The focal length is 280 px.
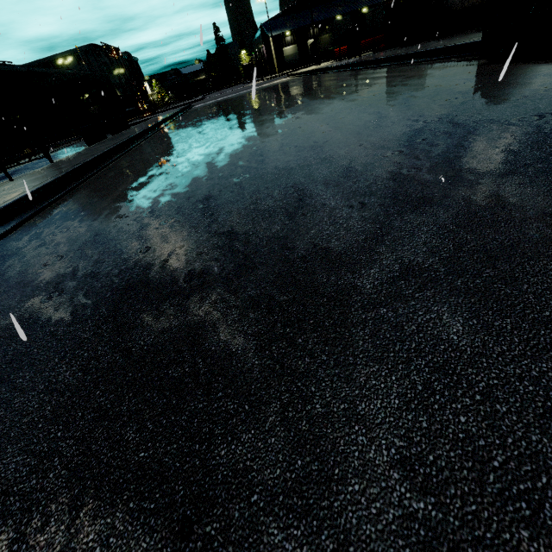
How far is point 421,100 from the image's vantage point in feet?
15.4

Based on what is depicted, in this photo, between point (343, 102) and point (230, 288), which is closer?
point (230, 288)

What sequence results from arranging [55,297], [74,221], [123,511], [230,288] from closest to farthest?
[123,511] < [230,288] < [55,297] < [74,221]

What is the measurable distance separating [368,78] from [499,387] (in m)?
11.6

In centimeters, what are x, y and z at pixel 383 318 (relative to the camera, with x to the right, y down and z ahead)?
(49, 20, 126)

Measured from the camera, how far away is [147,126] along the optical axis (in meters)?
15.3

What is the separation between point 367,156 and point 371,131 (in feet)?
3.67

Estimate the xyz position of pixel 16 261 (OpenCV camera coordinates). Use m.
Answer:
(-2.97, -0.16, 3.17)

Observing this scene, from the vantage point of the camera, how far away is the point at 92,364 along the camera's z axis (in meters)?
1.49

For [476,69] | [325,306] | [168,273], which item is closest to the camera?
[325,306]

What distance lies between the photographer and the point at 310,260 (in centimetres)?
176

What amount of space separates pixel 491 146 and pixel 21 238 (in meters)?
5.80

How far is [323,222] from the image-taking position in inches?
83.5

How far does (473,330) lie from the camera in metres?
1.11

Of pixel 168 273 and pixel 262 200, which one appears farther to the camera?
pixel 262 200

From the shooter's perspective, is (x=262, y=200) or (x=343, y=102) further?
(x=343, y=102)

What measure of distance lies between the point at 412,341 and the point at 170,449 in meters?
1.03

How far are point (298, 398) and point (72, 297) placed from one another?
2023 mm

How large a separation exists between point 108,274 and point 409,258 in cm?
229

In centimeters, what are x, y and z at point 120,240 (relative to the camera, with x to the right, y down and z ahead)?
(-164, -38, 290)

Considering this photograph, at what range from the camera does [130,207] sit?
382cm

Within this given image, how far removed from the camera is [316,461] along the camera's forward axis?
88cm

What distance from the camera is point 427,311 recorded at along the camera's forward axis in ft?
4.05
